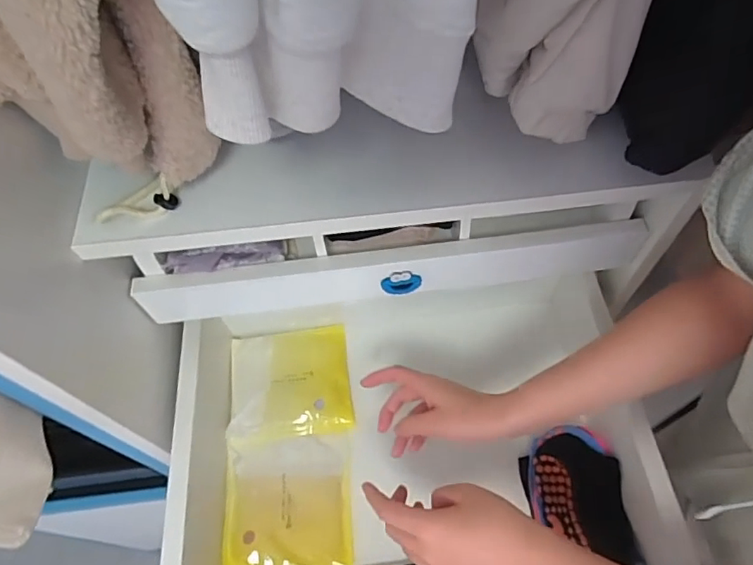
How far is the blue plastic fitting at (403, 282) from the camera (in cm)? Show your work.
Endpoints: (380, 286), (422, 279)
True size ≈ 4.1 cm
Size in the image = √((422 - 380)² + (286 - 279)²) = 43 px
Focal length ≈ 530 px
Distance = focal length × true size / size in the image = 530 × 4.1 / 43 = 50.5 cm
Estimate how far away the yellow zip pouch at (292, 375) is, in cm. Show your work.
Endpoints: (231, 381), (349, 381)
True size ≈ 14.3 cm
Size in the image = 349 - 231 = 118 px
Distance = focal length × true size / size in the image = 530 × 14.3 / 118 = 64.2 cm
